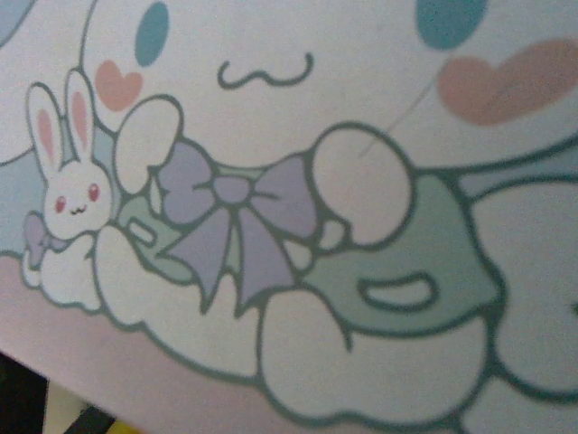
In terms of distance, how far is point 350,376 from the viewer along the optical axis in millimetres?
39

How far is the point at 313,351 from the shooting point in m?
0.041
